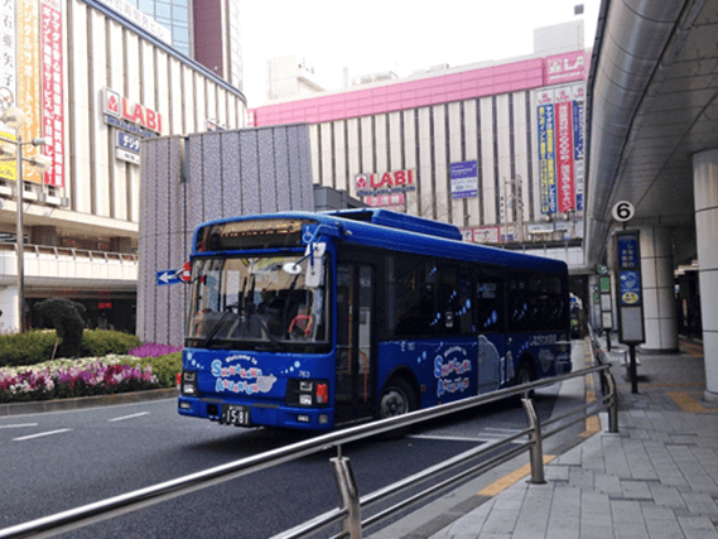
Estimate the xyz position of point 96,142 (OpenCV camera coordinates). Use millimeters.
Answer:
(-16788, -8152, 47265)

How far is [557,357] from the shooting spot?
14700mm

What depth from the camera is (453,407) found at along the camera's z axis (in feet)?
16.8

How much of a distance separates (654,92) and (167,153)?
16.7m

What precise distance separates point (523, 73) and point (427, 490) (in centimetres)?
7971

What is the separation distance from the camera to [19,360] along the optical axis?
17085 mm

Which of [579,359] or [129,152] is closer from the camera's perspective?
[579,359]

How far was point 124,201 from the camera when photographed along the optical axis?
50.0m

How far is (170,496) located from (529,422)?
4.36 m

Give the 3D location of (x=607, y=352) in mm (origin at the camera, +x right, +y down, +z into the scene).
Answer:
(9076, 3041, 26961)

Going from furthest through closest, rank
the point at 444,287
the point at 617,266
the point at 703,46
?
the point at 617,266, the point at 444,287, the point at 703,46

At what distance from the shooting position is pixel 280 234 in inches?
340

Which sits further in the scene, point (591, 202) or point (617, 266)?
point (591, 202)

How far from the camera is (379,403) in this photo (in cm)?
891

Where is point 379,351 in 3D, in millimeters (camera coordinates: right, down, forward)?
(247, 1002, 9023)

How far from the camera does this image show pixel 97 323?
48.4 meters

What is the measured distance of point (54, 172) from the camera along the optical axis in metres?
42.9

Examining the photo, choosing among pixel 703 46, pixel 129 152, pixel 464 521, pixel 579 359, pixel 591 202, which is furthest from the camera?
pixel 129 152

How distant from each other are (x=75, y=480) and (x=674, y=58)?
23.2 ft

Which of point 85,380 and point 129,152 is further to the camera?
point 129,152

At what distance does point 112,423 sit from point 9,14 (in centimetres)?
3530

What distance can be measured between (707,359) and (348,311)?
23.3 ft

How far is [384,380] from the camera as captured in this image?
9.05 meters
